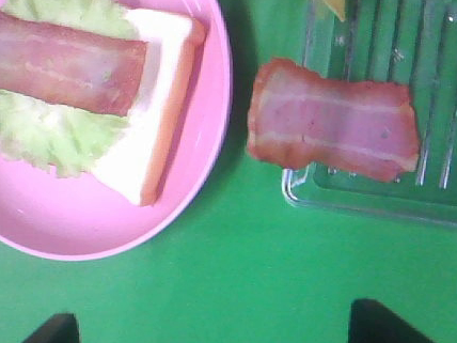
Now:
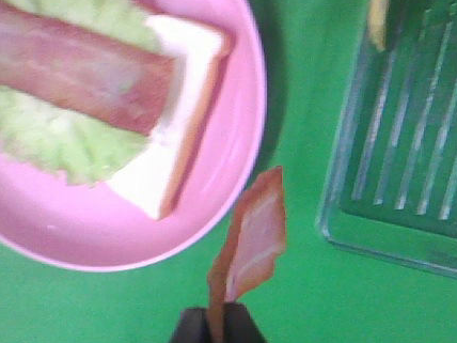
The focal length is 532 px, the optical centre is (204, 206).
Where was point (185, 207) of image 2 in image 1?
[168, 194]
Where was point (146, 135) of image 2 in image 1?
[123, 116]
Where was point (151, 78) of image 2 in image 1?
[127, 62]
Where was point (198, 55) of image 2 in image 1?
[171, 40]
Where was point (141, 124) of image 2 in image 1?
[118, 105]
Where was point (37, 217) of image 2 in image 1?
[35, 215]
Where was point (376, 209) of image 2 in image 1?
[355, 180]
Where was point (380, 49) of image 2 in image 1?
[341, 20]
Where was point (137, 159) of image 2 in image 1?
[119, 144]
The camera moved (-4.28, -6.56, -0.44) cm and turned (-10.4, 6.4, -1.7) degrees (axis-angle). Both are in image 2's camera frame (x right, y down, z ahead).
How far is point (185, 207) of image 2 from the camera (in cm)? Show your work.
Match in image 1: (168, 194)
Lens distortion: small
Corrected for the turn = (168, 194) rotated by (10.4, -6.4, 1.7) degrees = (108, 93)
Parallax in y = 93 - 207 = -114 px
Pixels from centre = 93 - 206 = -113 px
Depth = (focal length * move down - pixels from centre * move ahead) / parallax = (532 * (-6.56) - (-113) * (-0.44)) / (-114) = (-3489.92 - 49.72) / (-114) = -3539.64 / (-114) = 31.0 cm
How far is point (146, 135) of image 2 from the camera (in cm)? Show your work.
Match in image 1: (123, 116)
Lens distortion: small
Corrected for the turn = (123, 116) rotated by (10.4, -6.4, 1.7) degrees = (59, 5)
Parallax in y = 5 - 135 = -130 px
Pixels from centre = 5 - 206 = -201 px
Depth = (focal length * move down - pixels from centre * move ahead) / parallax = (532 * (-6.56) - (-201) * (-0.44)) / (-130) = (-3489.92 - 88.44) / (-130) = -3578.36 / (-130) = 27.5 cm
